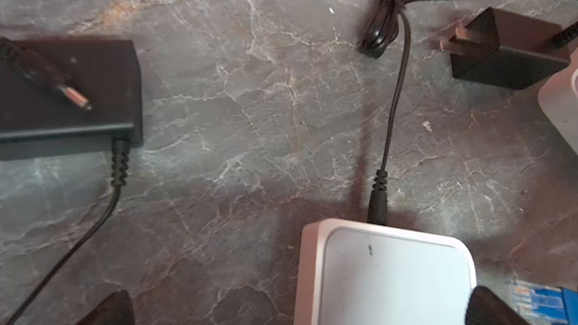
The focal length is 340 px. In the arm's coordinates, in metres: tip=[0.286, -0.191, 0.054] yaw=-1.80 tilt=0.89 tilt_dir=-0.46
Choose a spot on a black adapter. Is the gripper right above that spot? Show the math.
Black adapter: pixel (19, 122)
Spot straight below the gripper: (264, 296)
Gap right in the picture: about -0.086 m
Gap up in the picture: about 0.052 m
Picture right, in the arm's axes = (cos(yaw), sin(yaw)) = (cos(-1.80), sin(-1.80)) = (-0.227, -0.974)
Picture up, in the arm's axes = (-sin(yaw), cos(yaw)) = (0.974, -0.227)
Move = gap right * picture right + gap up * picture up = -0.086 * (-0.227, -0.974) + 0.052 * (0.974, -0.227) = (0.070, 0.072) m
Target = tip + move = (0.286, -0.191) + (0.070, 0.072) = (0.356, -0.119) m
Distance to move = sqrt(0.070^2 + 0.072^2) = 0.100 m
Lined up (within 0.02 m)? 0.100 >= 0.02, so no
